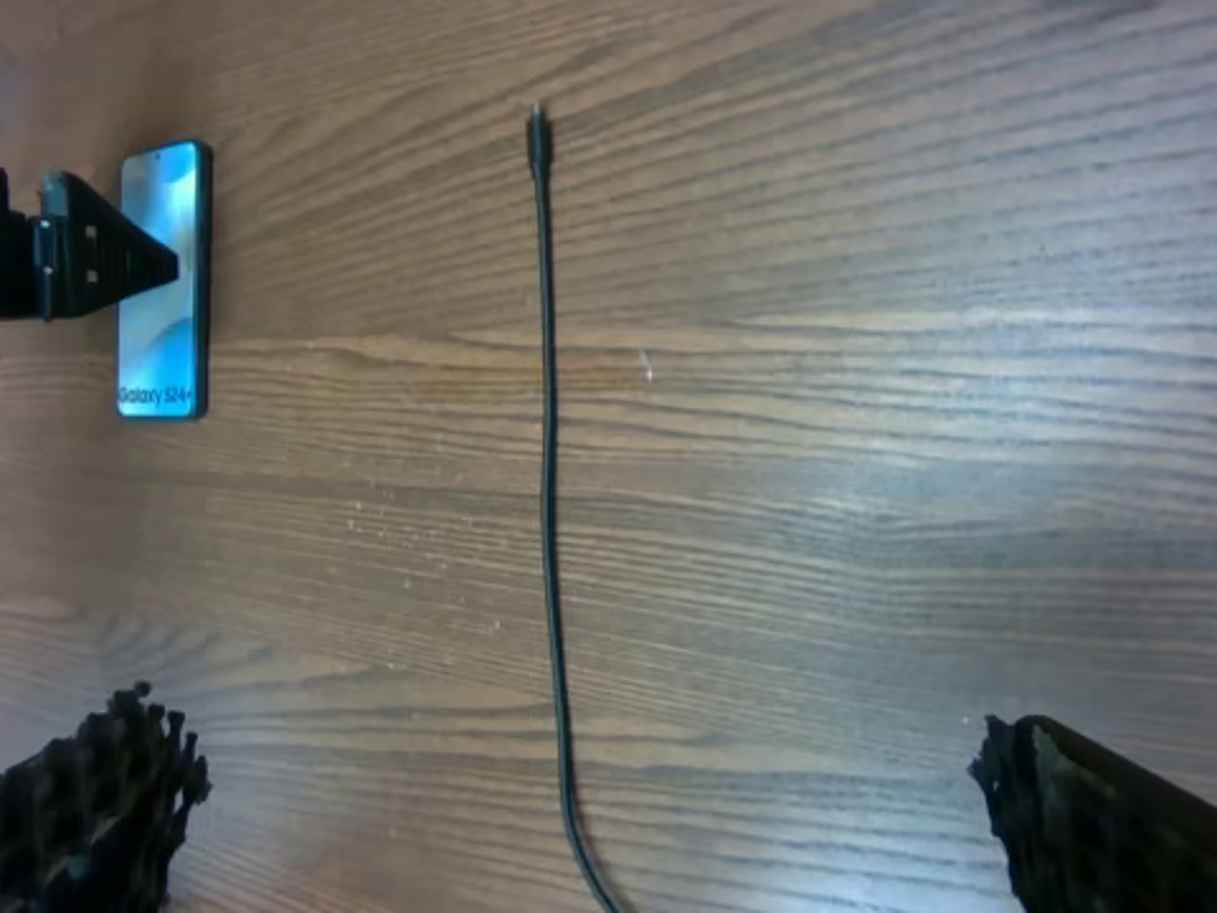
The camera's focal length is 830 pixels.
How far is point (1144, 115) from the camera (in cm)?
25.8
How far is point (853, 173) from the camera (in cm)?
30.0
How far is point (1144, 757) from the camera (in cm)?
25.9
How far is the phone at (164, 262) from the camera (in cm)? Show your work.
True span: about 15.6 cm
Edge pixels: (162, 417), (166, 146)
Apparent span = sqrt((166 - 162)^2 + (417 - 146)^2) = 271 px
Distance from the camera = focal length * true span / apparent span = 830 * 15.6 / 271 = 47.8 cm
